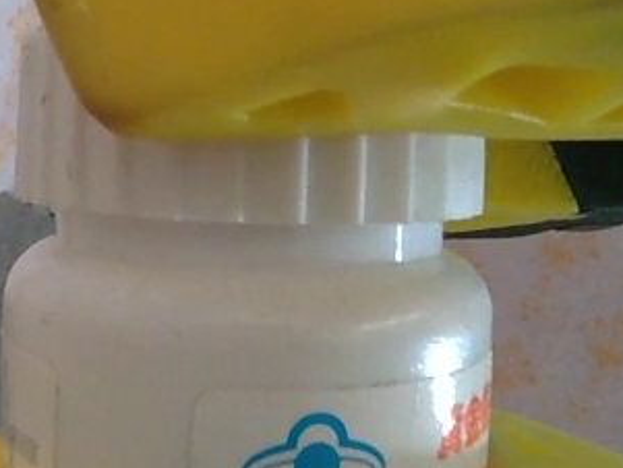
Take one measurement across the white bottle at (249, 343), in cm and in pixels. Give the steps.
Actual size ≈ 4.2 cm
Edges: (2, 341), (491, 346)
Apparent size = √((491 − 2)² + (346 − 341)²) = 489 px
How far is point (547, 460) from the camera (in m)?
0.080
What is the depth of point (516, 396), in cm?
70.5
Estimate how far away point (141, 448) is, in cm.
6.1
